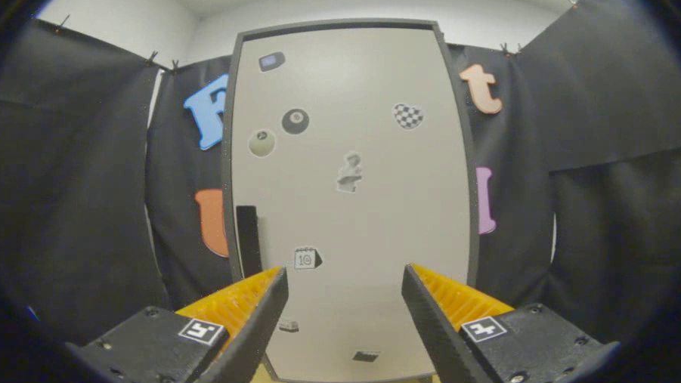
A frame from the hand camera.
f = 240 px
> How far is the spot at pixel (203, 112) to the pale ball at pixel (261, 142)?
approximately 78.1 centimetres
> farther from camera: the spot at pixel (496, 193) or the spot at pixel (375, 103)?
the spot at pixel (496, 193)
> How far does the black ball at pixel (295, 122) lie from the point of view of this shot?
approximately 35.8 centimetres
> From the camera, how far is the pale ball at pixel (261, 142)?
approximately 36.0 centimetres
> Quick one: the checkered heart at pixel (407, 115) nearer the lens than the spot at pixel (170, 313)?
no
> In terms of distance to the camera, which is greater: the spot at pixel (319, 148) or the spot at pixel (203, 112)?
the spot at pixel (203, 112)
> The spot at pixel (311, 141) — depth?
approximately 35.7 centimetres
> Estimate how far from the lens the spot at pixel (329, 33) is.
approximately 35.1 centimetres
